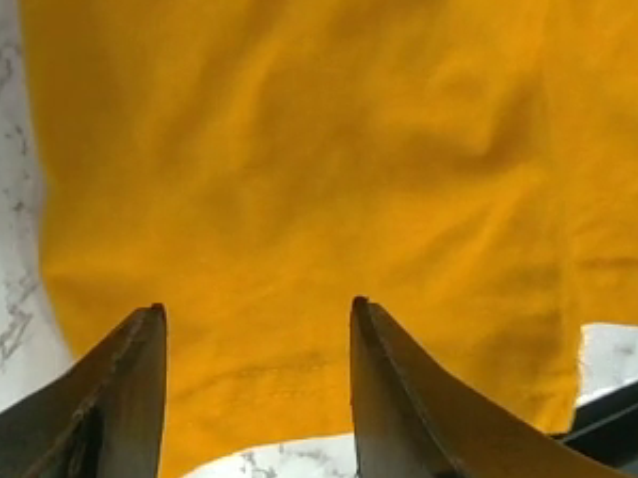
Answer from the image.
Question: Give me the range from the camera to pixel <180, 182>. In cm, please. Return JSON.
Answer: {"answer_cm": 16.4}

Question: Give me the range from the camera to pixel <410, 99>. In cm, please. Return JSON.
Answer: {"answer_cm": 17.2}

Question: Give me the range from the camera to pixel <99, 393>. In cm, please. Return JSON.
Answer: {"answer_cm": 10.1}

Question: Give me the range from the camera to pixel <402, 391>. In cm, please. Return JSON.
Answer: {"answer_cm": 10.4}

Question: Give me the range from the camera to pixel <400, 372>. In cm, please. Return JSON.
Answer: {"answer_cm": 11.2}

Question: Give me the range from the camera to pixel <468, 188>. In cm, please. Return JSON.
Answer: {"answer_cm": 18.3}

